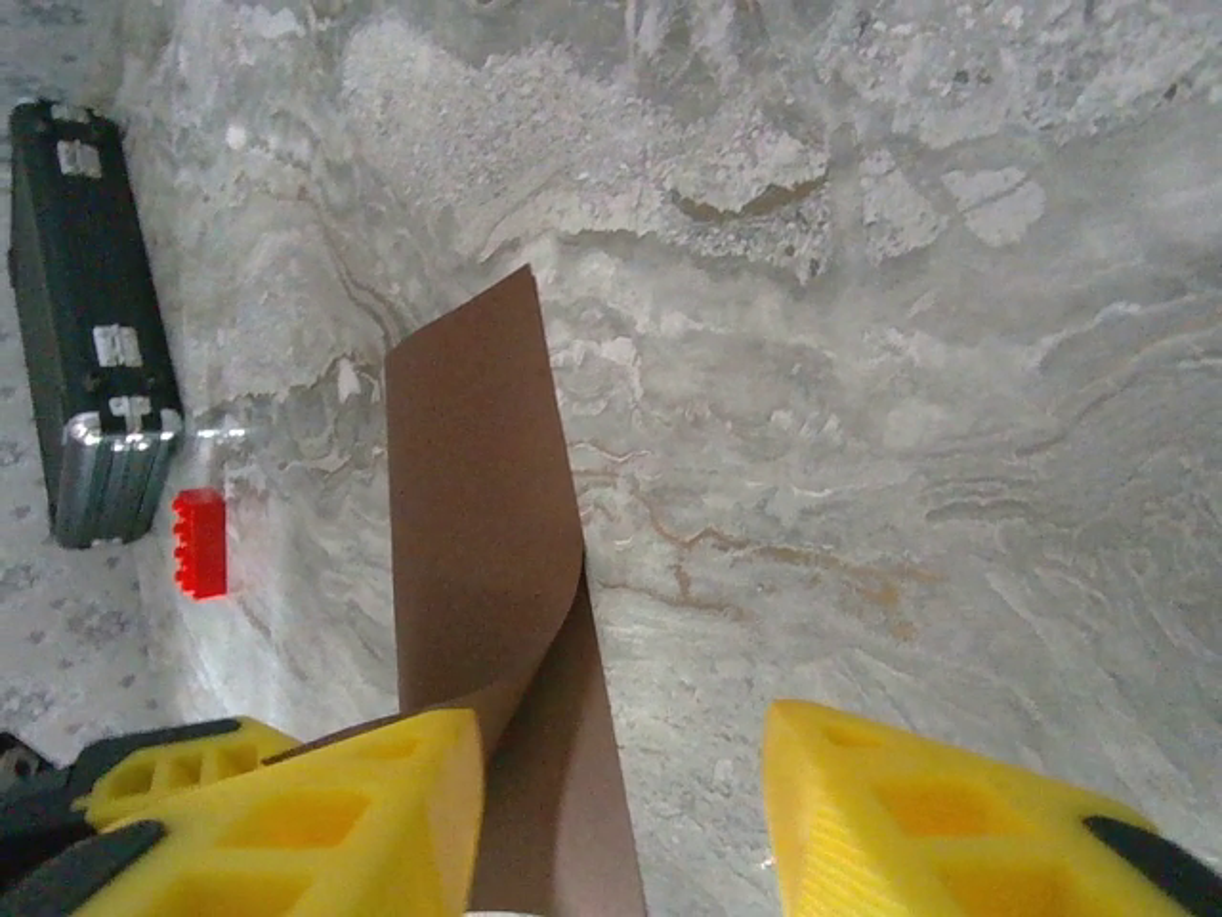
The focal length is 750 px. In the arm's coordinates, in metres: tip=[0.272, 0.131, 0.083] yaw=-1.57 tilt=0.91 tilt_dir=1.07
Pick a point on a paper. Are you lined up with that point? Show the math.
Paper: pixel (478, 516)
Going straight down, the gripper lands at: (897, 631)
Offset right in the image ≈ -0.138 m
Offset up in the image ≈ 0.010 m
Image right, in the arm's axes = (cos(yaw), sin(yaw)) = (cos(-1.57), sin(-1.57)) = (0.001, -1.000)
Image up, in the arm's axes = (-sin(yaw), cos(yaw)) = (1.000, 0.001)
Move = offset right × image right + offset up × image up = -0.138 × (0.001, -1.000) + 0.010 × (1.000, 0.001) = (0.010, 0.138) m
Target = tip + move = (0.272, 0.131) + (0.010, 0.138) = (0.282, 0.269) m
Length of the move = √(0.010² + 0.138²) = 0.138 m
Lined up (within 0.02 m)? 0.138 ≥ 0.02, so no
